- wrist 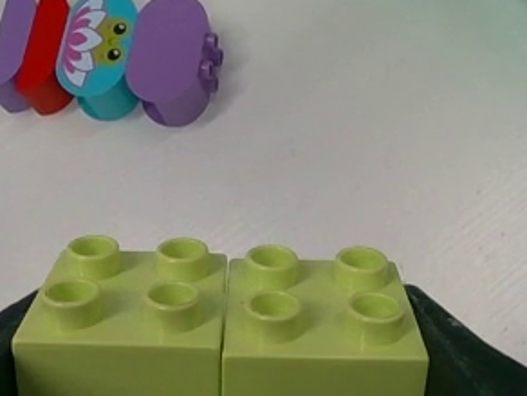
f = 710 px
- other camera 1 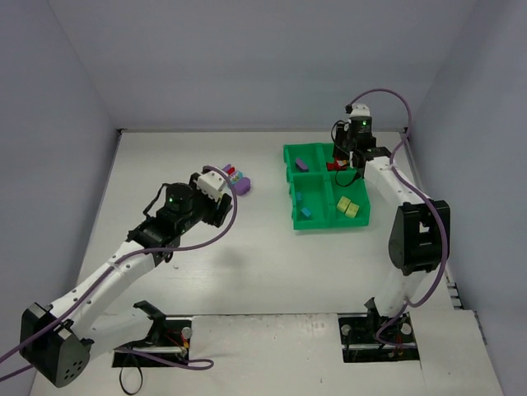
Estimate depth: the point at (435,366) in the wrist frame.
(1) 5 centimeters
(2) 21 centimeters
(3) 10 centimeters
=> (3)
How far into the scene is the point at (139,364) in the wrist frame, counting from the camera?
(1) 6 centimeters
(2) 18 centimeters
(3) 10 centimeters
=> (3)
